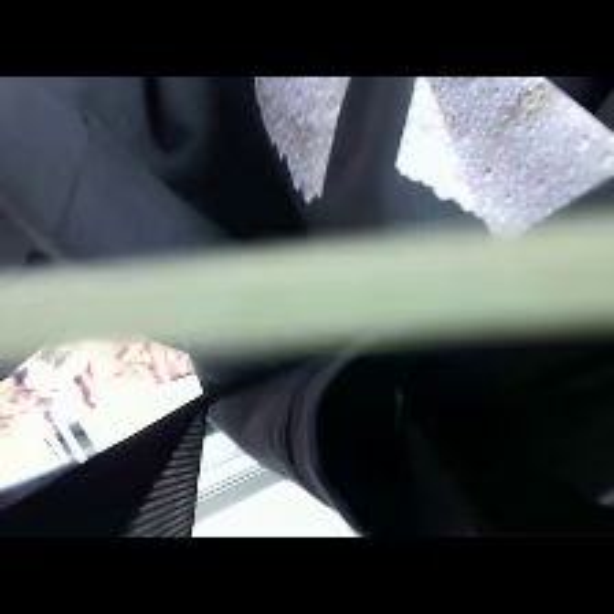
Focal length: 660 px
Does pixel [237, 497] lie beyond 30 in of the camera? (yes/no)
no

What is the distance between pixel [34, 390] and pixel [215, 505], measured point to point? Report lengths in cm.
12.5 cm

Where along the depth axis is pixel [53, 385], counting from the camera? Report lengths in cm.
27.4 cm

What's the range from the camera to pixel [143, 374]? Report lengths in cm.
29.3 cm

